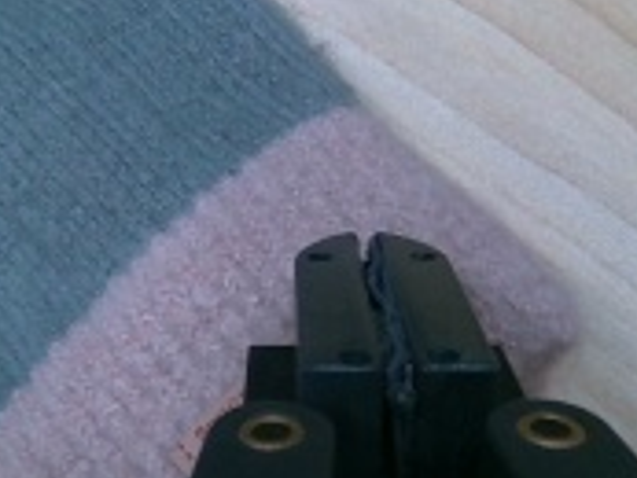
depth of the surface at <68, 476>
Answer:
10.6 cm
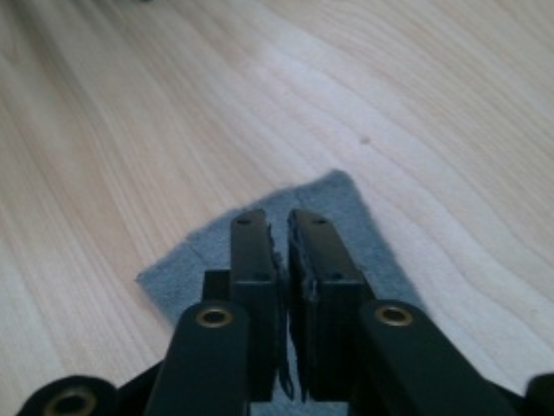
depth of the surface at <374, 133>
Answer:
19.4 cm
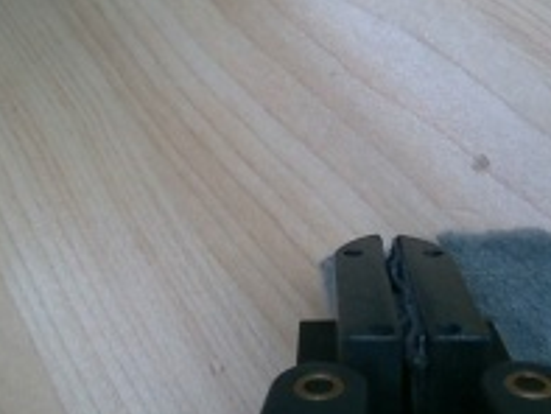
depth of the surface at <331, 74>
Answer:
14.8 cm
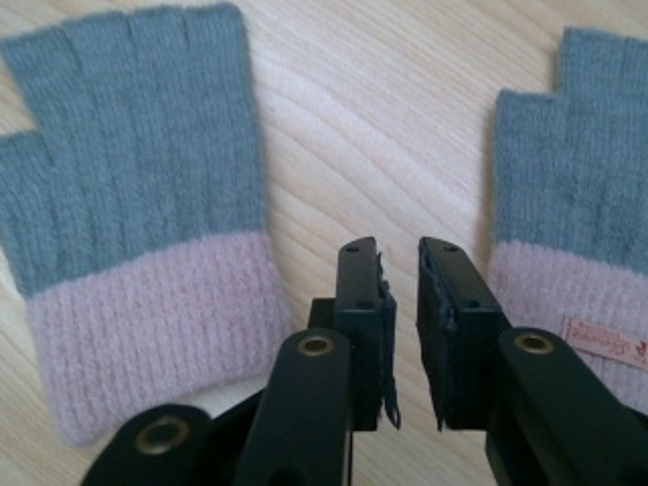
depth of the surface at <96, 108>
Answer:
18.2 cm
